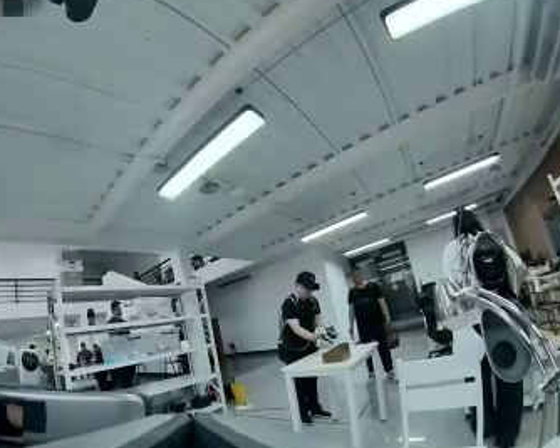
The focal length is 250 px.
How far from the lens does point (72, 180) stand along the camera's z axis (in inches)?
79.59

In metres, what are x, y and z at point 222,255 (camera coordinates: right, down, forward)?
(-1.057, 0.573, 4.638)

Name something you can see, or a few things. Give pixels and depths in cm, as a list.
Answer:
- distant white table (337, 366): 160.5 cm

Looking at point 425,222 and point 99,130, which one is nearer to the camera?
point 99,130

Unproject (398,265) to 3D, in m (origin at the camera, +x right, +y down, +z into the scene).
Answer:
(2.517, 0.780, 5.434)

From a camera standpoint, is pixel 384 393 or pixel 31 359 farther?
pixel 384 393

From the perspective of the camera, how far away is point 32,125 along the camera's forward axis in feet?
4.39

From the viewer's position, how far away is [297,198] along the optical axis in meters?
4.10

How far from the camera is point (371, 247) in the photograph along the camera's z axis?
18.484 feet

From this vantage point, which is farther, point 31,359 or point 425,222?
point 425,222

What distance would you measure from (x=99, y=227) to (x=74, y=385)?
1910 mm

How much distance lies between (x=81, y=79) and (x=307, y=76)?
167.6cm

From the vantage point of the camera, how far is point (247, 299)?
4933 mm

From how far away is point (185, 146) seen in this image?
2.35 meters

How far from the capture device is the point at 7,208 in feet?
5.87

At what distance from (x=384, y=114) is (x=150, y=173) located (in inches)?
100.80

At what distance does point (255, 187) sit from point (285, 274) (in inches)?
79.36

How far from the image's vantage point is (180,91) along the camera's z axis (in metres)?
1.80
